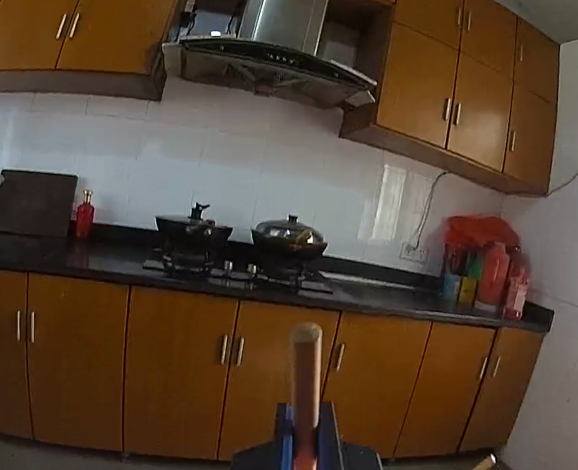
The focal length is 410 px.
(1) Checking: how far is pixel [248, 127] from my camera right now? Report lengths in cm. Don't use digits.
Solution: one hundred ninety-four centimetres
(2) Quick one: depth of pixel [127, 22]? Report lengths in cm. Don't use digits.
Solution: one hundred forty centimetres
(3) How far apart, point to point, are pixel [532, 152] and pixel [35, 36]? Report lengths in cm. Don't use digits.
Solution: two hundred forty-three centimetres
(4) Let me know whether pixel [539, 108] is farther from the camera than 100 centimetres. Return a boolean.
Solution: true
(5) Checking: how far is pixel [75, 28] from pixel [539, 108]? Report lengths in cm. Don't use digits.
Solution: two hundred twenty-nine centimetres
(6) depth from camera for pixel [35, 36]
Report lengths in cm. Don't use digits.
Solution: one hundred thirty-one centimetres
